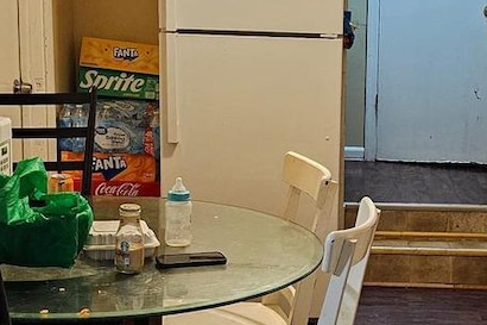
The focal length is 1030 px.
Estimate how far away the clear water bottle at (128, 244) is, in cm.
235.7
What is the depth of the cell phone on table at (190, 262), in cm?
238.7
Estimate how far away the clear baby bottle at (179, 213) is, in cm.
256.4
